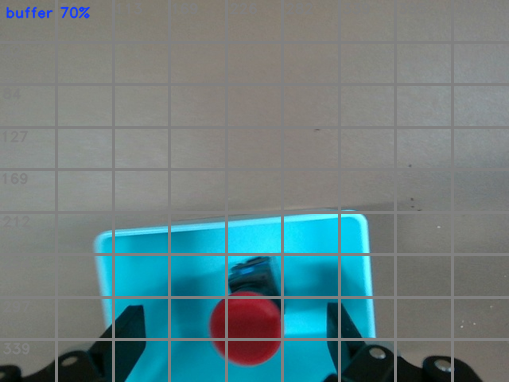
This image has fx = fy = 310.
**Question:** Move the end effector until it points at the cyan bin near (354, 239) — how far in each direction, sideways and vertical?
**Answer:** 6.4cm to the right / 3.7cm up

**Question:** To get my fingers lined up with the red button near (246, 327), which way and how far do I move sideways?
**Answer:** 0.5cm to the right

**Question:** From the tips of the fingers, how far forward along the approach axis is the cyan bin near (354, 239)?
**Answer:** 1.0cm

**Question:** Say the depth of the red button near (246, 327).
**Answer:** 15.1cm

